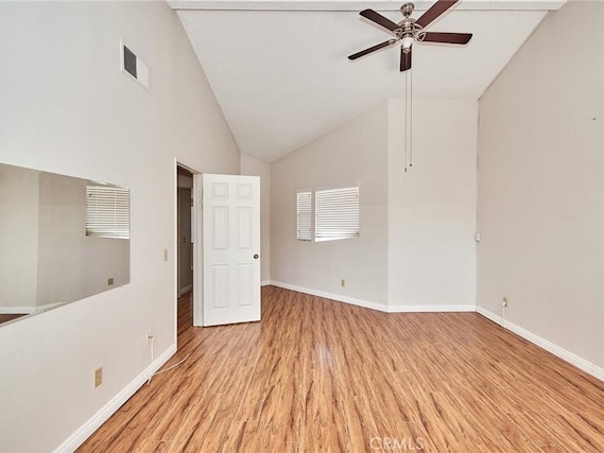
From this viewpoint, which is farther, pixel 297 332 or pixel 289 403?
pixel 297 332

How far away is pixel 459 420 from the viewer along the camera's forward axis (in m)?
1.89

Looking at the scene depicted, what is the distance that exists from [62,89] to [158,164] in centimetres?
106

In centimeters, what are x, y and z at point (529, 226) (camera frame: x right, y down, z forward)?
(277, 0, 324)

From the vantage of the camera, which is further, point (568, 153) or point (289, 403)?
point (568, 153)

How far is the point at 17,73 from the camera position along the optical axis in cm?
140

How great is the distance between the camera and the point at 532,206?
3.19 metres

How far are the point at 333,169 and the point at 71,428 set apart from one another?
14.9 ft

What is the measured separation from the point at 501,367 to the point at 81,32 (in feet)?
14.0

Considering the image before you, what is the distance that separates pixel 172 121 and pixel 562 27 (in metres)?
4.18

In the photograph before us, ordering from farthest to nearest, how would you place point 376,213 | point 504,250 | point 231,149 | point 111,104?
point 231,149
point 376,213
point 504,250
point 111,104

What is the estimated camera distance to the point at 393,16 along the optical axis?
9.03ft

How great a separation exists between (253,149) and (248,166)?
1.63ft

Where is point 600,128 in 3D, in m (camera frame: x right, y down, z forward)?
(2.73, -0.89, 2.41)

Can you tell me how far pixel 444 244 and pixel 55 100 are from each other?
15.0 ft

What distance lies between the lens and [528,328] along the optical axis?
3.21 metres

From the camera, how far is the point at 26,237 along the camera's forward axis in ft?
4.71

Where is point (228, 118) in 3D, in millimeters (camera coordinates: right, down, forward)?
(-1239, -1845, 4748)

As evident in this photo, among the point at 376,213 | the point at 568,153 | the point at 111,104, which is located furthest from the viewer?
the point at 376,213

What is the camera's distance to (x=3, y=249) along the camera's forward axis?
1335mm

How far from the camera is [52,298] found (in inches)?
62.7

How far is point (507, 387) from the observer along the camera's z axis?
226cm

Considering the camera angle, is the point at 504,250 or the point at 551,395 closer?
the point at 551,395
